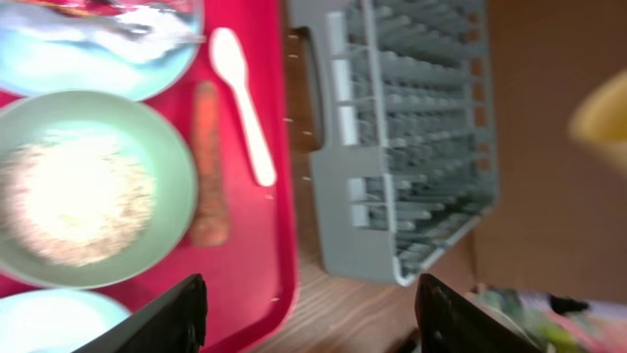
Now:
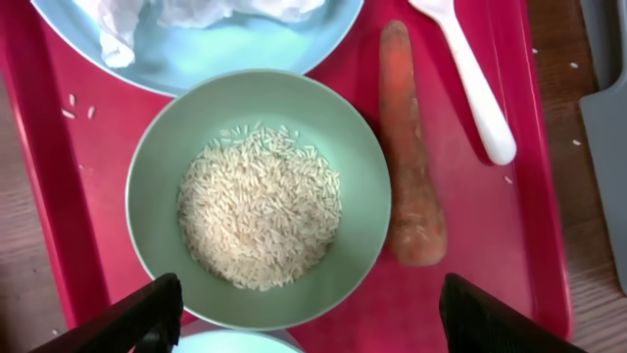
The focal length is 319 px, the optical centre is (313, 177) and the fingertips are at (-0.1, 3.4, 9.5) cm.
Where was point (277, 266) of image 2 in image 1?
[95, 246]
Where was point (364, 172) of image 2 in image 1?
[178, 177]
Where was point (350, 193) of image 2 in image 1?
[164, 193]
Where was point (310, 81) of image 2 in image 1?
[141, 109]
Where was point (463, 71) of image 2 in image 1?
[246, 123]
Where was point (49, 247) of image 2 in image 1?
out of view
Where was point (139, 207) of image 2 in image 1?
out of view
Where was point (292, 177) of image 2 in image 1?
[116, 177]
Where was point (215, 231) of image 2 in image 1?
[35, 214]
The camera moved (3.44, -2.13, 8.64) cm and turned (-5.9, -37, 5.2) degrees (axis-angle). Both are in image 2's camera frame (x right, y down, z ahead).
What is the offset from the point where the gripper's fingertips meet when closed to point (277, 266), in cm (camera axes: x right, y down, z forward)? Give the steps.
Same point in image 1: (95, 246)
Lens distortion: small
Corrected for the turn = (95, 246) rotated by (5.9, 37, -5.2) degrees = (333, 210)
Disparity in x = 333 − 277 = 56 px
Pixels from centre = 333 − 313 = 20 px
Depth = (focal length × move right − pixels from centre × move ahead) / disparity = (319 × 3.44 − 20 × 8.64) / 56 = (1097.36 − 172.8) / 56 = 924.56 / 56 = 16.5 cm
Right of the camera = (x − centre x) × depth / focal length = (277 − 313) × 16.5 / 319 = -1.9 cm
Down from the camera = (y − centre y) × depth / focal length = (266 − 177) × 16.5 / 319 = 4.6 cm
Offset = (right, down, depth) − fingertips = (-1.9, 4.6, 16.5) − (-0.1, 3.4, 9.5) = (-1.8, 1.2, 7.0) cm
Between the fingers? no
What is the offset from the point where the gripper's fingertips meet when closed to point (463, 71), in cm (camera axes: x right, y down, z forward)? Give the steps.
Same point in image 1: (246, 123)
Lens distortion: small
Corrected for the turn = (246, 123) rotated by (5.9, 37, -5.2) degrees = (456, 79)
Disparity in y = 79 − 71 = 8 px, too small to triangulate
Estimated depth ≈ 20.4 cm
Right of the camera ≈ 9.7 cm
Down from the camera ≈ -6.9 cm
Offset = (right, down, depth) − fingertips = (9.7, -6.9, 20.4) − (-0.1, 3.4, 9.5) = (9.8, -10.3, 10.9) cm
Between the fingers? no
